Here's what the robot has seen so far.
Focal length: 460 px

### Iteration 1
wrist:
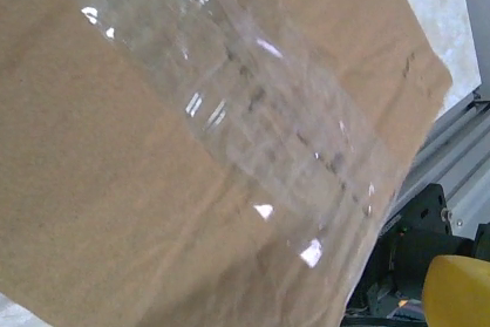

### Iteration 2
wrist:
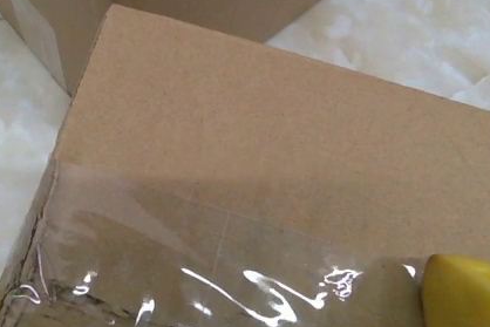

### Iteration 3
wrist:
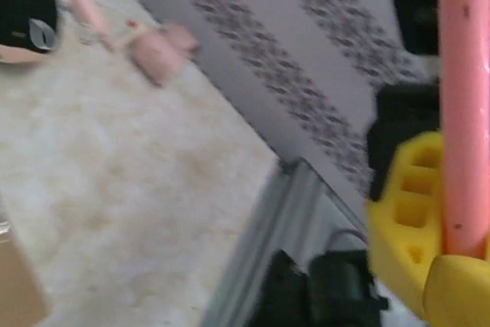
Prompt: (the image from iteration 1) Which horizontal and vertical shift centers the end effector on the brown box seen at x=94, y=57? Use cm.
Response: In its own frame, the gripper should go toward the brown box seen at x=94, y=57 by 1.9 cm to the left and 4.3 cm up.

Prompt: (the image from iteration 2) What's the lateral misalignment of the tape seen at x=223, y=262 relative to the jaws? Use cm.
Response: Measured sideways from the fingers, the position of the tape seen at x=223, y=262 is 0.5 cm to the right.

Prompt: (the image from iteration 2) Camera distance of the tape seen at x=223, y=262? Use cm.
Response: Looking through the camera, the tape seen at x=223, y=262 is about 8.4 cm away.

